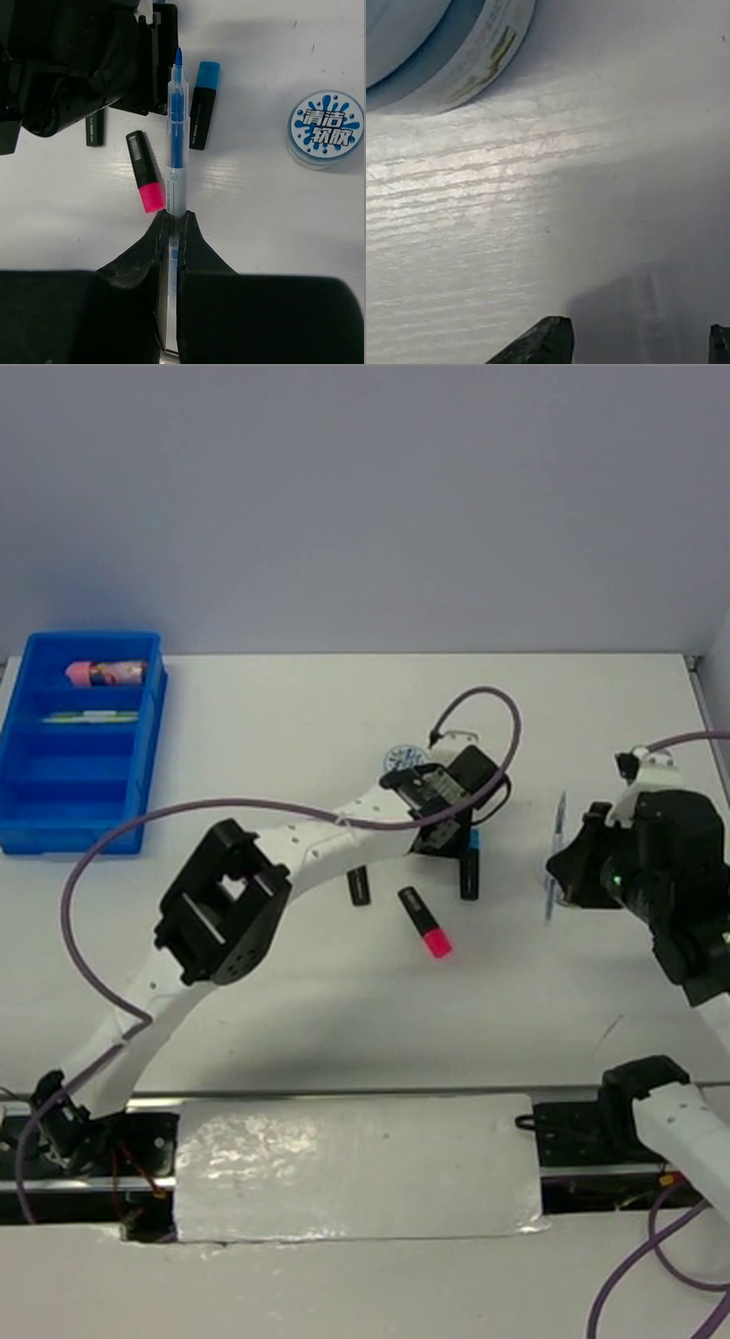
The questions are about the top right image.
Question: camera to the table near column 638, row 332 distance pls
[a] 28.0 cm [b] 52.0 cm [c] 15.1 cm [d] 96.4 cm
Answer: [c]

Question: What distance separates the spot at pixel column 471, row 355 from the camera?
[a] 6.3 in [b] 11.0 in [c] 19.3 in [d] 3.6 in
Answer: [a]

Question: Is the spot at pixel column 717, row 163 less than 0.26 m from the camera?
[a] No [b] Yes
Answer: [b]

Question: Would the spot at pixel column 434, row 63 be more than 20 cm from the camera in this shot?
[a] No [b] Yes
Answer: [a]

